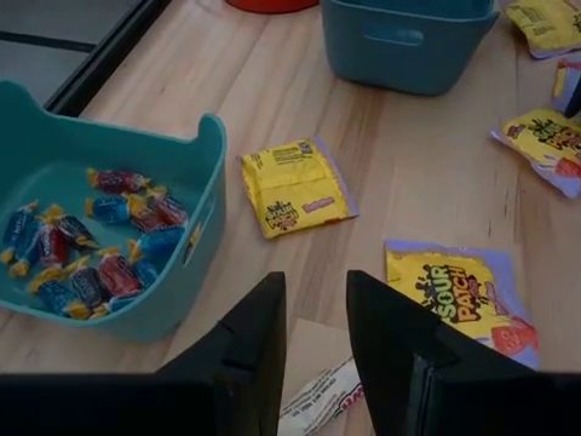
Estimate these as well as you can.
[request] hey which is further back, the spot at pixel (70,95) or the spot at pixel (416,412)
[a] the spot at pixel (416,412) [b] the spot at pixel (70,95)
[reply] b
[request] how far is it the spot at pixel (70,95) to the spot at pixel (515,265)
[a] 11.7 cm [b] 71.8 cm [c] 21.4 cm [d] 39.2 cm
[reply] d
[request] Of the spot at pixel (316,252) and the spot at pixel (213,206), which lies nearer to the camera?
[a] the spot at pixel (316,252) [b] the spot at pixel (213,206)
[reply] b
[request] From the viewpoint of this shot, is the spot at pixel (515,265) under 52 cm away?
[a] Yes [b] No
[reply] a
